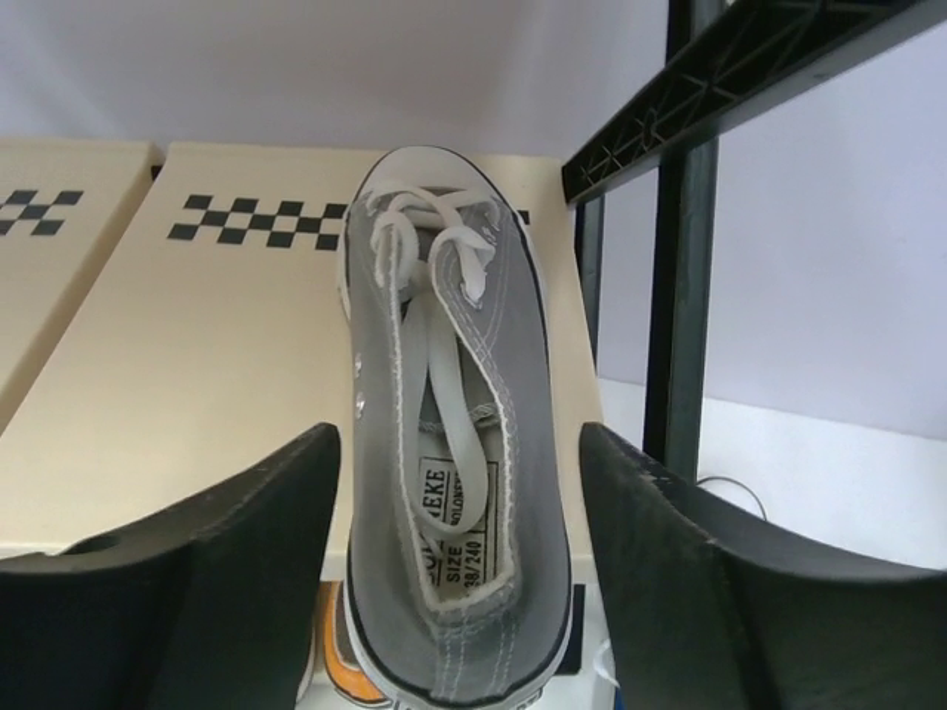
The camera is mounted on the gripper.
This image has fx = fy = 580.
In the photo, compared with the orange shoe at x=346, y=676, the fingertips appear higher.
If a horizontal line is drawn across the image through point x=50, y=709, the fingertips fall above it.
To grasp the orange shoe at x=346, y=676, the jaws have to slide left.
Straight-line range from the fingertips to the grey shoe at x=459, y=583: 43 mm.
